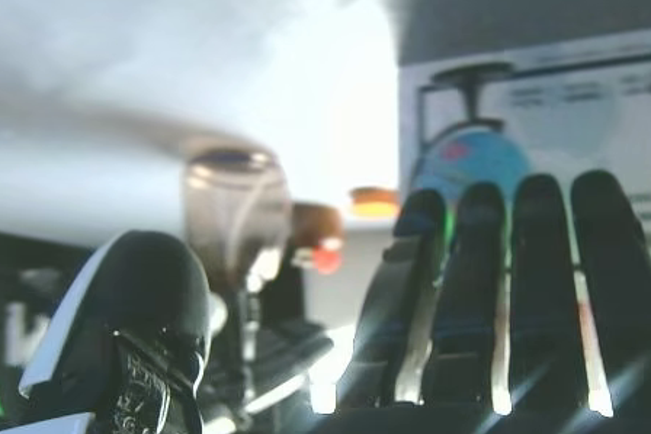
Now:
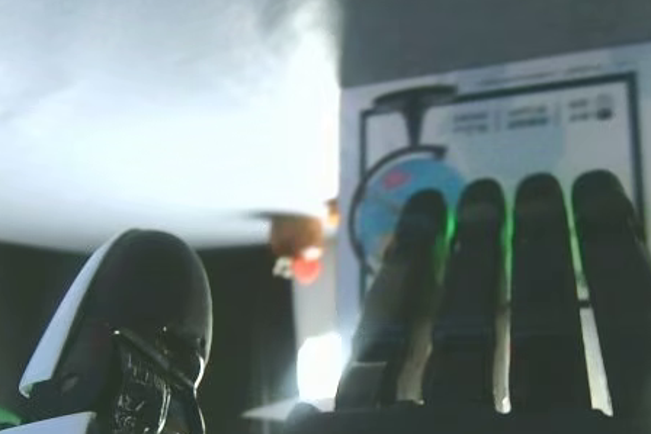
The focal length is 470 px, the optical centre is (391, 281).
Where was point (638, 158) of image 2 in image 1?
out of view
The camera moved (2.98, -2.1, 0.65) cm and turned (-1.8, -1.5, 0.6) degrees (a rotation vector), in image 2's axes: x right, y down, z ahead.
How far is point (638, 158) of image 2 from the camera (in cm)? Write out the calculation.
Same point in image 1: out of view, so can't triangulate
Depth ≈ 16.7 cm
